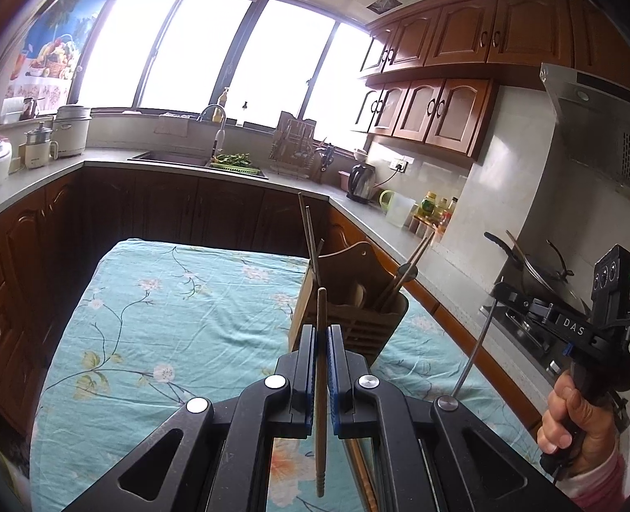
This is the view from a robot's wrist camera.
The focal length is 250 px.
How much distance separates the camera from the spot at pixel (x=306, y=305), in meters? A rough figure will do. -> Depth: 0.33 m.
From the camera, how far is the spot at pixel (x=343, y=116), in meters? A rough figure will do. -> The camera is 1.88 m from the spot at pixel (x=343, y=116).
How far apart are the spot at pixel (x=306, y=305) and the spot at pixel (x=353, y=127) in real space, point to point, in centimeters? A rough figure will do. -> Best guess: 191 cm.
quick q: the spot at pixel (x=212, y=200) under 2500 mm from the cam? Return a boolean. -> true
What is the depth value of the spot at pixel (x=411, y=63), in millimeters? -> About 1047 mm from the camera.
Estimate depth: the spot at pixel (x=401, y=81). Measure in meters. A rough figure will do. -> It's roughly 1.30 m from the lens.
